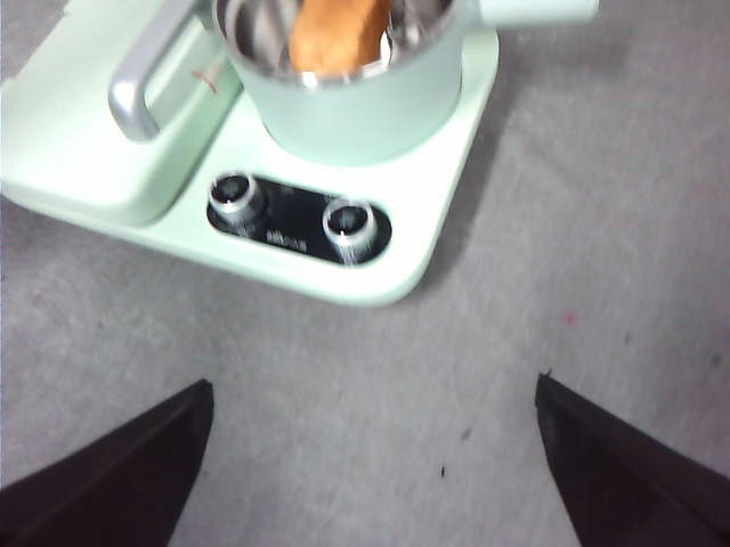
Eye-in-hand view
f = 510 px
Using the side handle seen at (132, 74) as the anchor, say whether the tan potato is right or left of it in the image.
right
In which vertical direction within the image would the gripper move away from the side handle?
down
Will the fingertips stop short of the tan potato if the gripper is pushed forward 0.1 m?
yes
